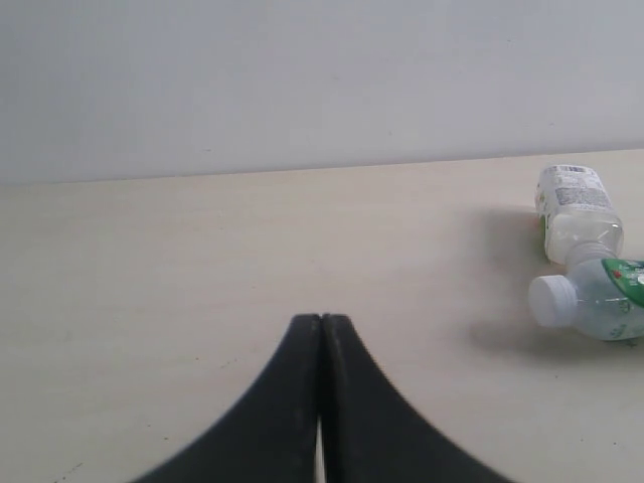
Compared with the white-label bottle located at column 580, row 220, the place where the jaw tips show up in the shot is lower.
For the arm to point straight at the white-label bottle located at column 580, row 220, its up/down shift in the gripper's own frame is 3.7 inches down.
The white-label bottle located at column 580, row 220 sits 16.7 inches from the gripper's fingertips.
